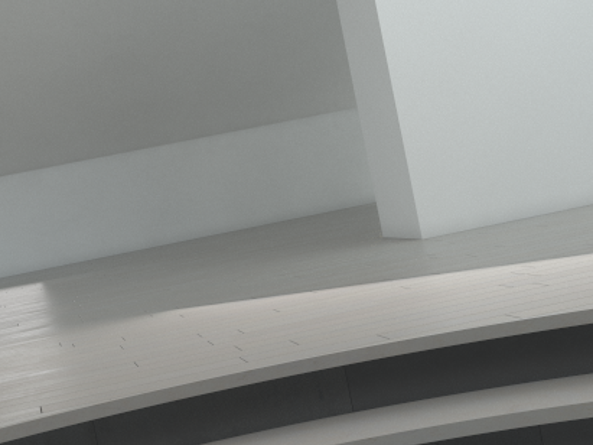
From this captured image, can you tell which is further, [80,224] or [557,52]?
[80,224]

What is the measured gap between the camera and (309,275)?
612cm

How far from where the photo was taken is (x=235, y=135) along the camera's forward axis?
1194 cm

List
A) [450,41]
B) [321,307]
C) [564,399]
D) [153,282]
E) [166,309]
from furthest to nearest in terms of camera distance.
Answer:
[153,282]
[450,41]
[166,309]
[321,307]
[564,399]

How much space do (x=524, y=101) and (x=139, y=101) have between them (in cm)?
485

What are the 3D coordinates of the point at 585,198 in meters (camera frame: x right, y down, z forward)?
(1.55, -0.13, 7.19)

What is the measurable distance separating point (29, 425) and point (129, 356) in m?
0.98

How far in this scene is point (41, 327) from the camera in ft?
19.7

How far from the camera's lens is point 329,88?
11839 mm

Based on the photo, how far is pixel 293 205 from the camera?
1206 centimetres

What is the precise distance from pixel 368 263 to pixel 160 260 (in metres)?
3.56

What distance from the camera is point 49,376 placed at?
13.8 ft

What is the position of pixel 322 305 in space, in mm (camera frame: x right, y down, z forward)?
(92, 307, 4817)

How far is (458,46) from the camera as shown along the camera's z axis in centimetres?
703

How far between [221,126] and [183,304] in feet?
20.0

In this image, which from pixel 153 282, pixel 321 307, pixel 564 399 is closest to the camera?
pixel 564 399

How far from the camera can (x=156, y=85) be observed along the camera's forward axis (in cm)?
1108

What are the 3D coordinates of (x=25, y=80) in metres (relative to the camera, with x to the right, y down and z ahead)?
(-2.27, -1.19, 10.52)

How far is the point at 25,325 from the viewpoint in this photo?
6225mm

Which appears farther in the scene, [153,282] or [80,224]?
[80,224]

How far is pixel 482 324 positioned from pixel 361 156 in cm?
857

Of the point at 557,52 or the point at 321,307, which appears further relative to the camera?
the point at 557,52

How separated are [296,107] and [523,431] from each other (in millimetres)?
8766
